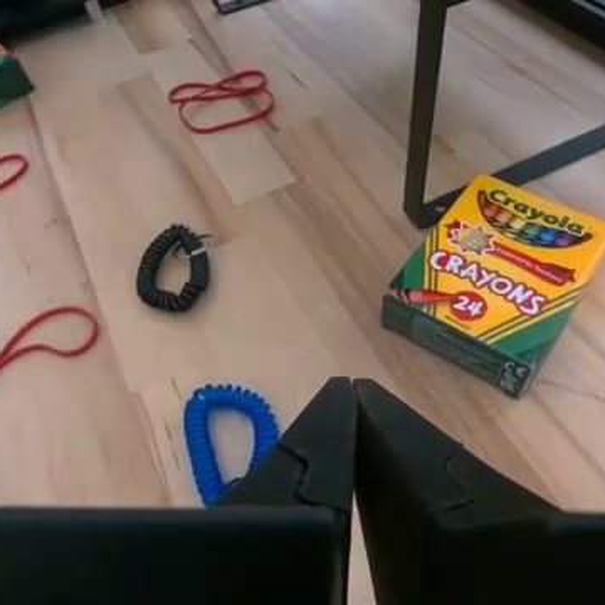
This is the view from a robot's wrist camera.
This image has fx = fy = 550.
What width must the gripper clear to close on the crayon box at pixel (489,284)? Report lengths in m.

0.073

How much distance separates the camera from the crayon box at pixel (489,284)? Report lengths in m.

0.243

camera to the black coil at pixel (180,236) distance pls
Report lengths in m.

0.306

